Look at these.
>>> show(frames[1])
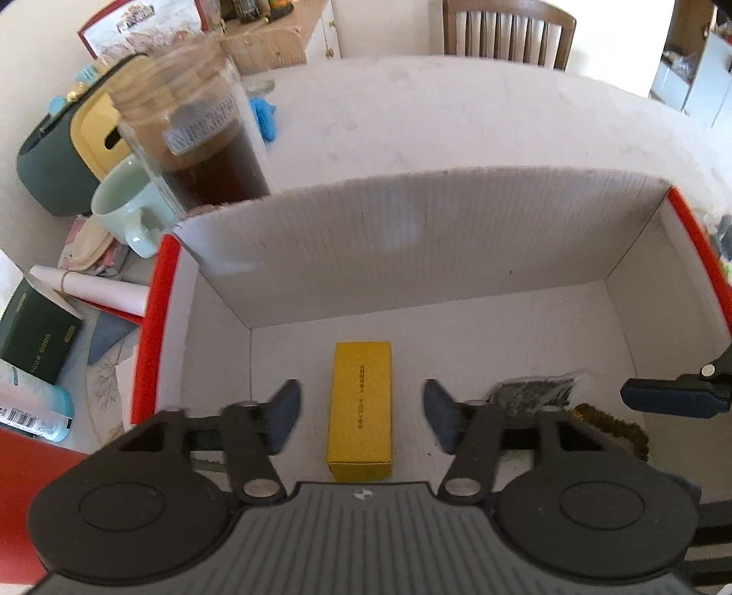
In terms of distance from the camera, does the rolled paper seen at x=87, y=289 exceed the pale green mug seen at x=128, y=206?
Yes

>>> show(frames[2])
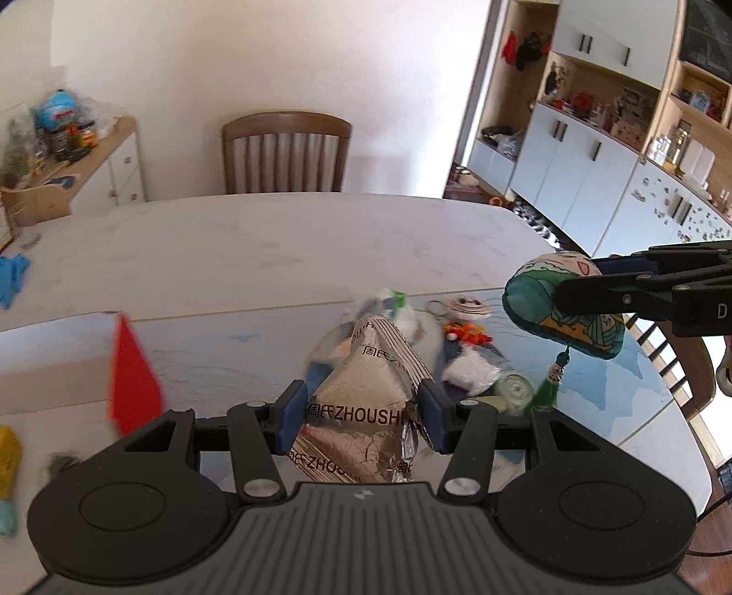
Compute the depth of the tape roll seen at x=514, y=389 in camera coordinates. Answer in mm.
Approx. 337 mm

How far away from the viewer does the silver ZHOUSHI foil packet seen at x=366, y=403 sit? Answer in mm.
Approx. 150 mm

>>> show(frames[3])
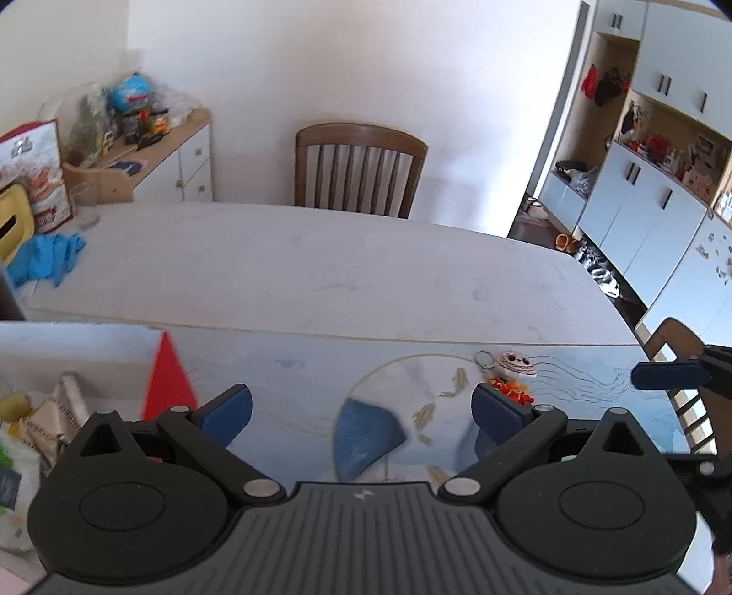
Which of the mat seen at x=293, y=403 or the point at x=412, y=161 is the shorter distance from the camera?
The mat seen at x=293, y=403

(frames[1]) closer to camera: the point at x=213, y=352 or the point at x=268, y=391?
The point at x=213, y=352

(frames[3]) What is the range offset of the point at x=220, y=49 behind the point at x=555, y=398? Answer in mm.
Approx. 464 mm

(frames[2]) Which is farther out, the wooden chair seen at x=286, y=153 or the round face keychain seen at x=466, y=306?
The wooden chair

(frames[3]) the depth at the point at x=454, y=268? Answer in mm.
Approx. 545 mm

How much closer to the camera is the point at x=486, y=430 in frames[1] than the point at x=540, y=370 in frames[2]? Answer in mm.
300 mm

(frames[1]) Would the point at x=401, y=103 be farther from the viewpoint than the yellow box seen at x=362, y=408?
Yes

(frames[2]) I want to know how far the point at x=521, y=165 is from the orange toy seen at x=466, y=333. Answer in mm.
Approx. 2545 mm

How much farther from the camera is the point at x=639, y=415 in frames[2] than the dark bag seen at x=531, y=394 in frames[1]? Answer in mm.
173 mm

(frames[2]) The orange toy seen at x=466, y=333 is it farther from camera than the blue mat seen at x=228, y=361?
Yes

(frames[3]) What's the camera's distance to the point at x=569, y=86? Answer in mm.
Approx. 2092 mm

